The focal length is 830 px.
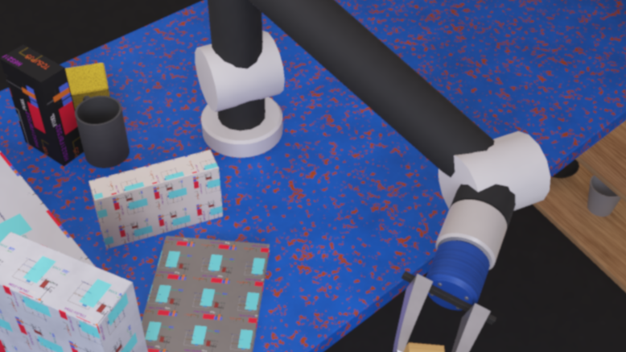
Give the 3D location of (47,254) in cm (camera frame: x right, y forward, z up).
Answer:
(-27.9, 86.7, -8.2)

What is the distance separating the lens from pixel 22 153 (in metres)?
1.27

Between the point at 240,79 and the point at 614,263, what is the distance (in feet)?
3.86

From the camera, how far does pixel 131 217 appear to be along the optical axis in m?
1.12

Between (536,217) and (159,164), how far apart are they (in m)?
1.24

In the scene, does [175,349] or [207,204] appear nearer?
[175,349]

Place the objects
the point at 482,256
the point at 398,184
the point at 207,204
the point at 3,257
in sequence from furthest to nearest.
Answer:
1. the point at 398,184
2. the point at 207,204
3. the point at 482,256
4. the point at 3,257

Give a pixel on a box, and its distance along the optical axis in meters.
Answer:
[43, 104], 1.174 meters

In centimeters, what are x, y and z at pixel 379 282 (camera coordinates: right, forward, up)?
(8.8, 110.5, -14.1)

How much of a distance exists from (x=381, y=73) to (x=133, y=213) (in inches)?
14.98

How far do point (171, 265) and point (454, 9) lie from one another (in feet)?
2.57

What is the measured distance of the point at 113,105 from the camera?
1243mm

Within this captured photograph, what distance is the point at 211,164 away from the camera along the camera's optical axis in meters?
1.12

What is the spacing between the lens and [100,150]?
122.5 centimetres

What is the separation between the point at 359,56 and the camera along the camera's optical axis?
1.05 metres

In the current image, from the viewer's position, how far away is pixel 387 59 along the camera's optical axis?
1.05 metres

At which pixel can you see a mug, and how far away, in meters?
(102,137), 1.209 meters

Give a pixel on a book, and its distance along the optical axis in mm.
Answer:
(204, 306), 1059 mm

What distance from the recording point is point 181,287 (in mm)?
1079
